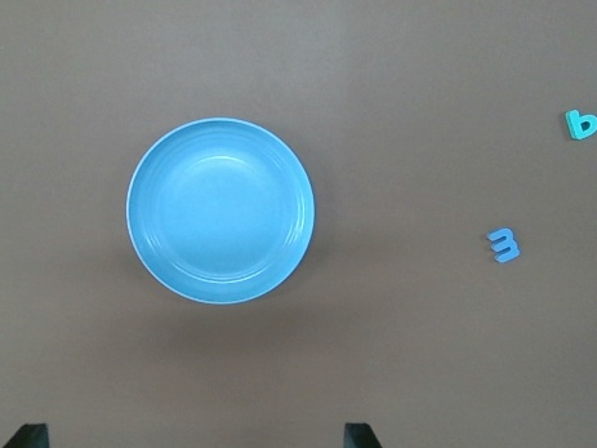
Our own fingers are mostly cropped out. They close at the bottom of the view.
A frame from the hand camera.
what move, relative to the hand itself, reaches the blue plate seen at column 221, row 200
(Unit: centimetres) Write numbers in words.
right zero centimetres, up eight centimetres, forward thirty-nine centimetres
